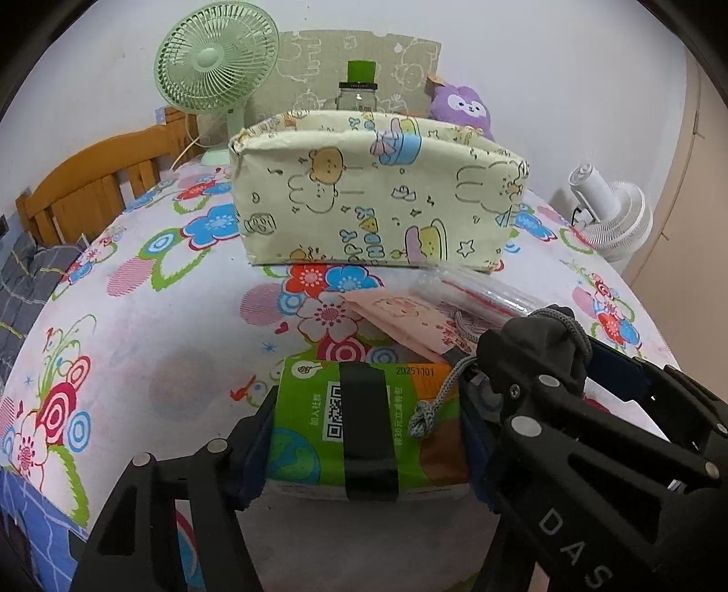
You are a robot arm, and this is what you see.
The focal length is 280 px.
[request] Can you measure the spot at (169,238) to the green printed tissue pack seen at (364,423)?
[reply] Roughly 27.2 cm
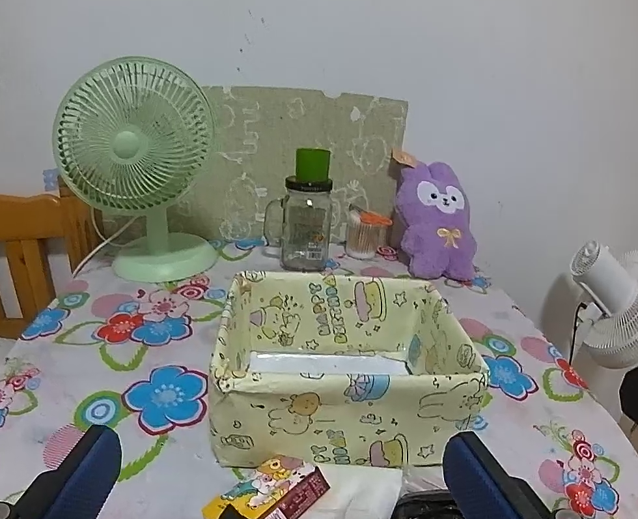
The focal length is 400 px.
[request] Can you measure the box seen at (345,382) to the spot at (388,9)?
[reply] Roughly 66.1 cm
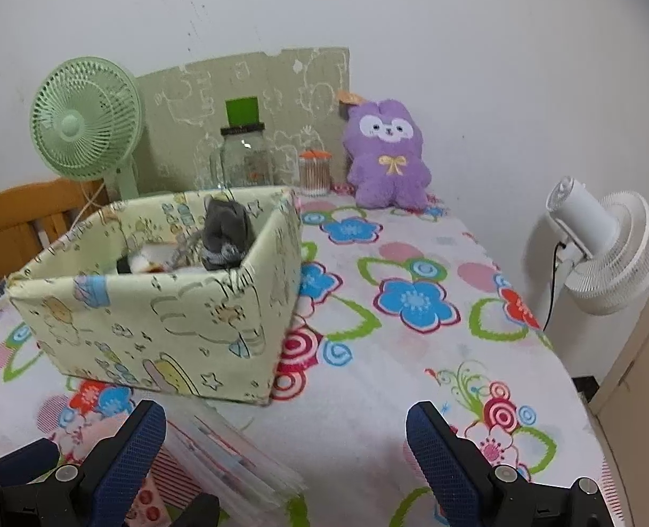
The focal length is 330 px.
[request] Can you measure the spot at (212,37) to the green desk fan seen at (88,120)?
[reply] Roughly 30.0 cm
